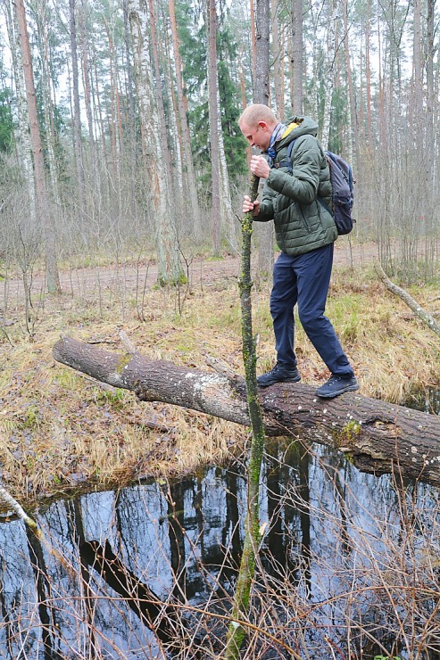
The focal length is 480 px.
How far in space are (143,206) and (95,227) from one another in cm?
181

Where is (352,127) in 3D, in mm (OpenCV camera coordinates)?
(7420, -11280, 26938)

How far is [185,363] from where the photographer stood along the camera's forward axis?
6.83m

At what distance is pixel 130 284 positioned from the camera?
35.1ft

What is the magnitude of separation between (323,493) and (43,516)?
112 inches

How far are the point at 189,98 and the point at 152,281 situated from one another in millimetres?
17634

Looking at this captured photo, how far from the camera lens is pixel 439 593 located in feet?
7.63

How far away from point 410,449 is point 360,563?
1.03 metres

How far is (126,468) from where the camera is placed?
5.65 metres

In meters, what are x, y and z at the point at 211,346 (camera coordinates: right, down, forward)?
(-0.14, 0.25, 7.42)

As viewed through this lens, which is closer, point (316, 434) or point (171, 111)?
point (316, 434)

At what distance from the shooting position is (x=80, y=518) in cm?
487

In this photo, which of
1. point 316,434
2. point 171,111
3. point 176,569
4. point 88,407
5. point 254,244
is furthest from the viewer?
point 171,111

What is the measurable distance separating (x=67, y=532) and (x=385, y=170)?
8.43m

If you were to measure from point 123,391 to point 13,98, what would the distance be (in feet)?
78.0

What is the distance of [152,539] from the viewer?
454 cm

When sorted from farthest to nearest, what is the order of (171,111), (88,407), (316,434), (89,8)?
(89,8), (171,111), (88,407), (316,434)

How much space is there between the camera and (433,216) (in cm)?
1066

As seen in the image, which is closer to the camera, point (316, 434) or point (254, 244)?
point (316, 434)

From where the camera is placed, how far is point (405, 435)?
109 inches

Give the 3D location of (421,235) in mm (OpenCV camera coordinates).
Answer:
(4358, -2053, 10430)

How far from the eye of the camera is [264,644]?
8.40ft

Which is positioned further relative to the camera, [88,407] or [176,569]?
[88,407]
